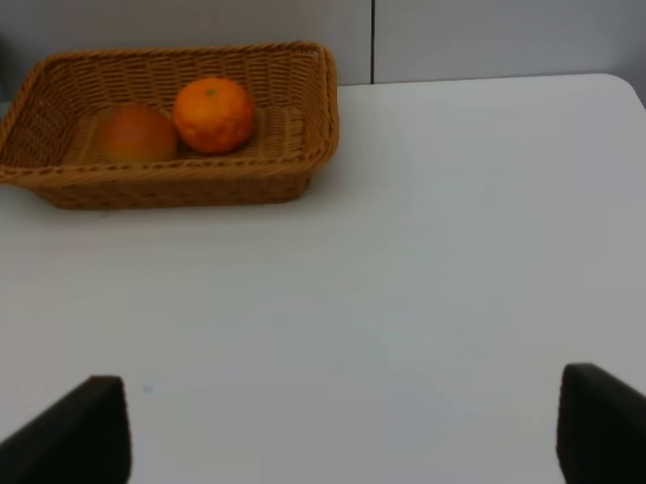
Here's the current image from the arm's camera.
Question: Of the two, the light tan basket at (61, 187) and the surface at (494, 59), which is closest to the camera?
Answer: the light tan basket at (61, 187)

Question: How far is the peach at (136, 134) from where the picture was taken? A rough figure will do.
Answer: ~53 centimetres

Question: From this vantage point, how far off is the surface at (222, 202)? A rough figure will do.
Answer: ~55 centimetres

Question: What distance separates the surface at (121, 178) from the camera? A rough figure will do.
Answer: ~49 centimetres

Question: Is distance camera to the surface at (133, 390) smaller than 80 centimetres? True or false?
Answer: true

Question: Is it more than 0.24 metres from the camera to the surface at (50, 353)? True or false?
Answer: true

